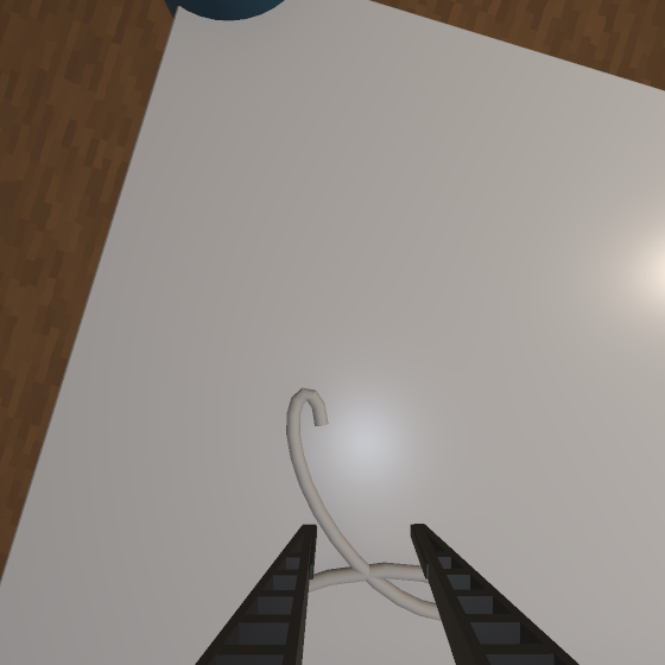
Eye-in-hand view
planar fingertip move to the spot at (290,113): left: 3 cm, up: 18 cm
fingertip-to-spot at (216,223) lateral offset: left: 7 cm
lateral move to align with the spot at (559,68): right: 10 cm
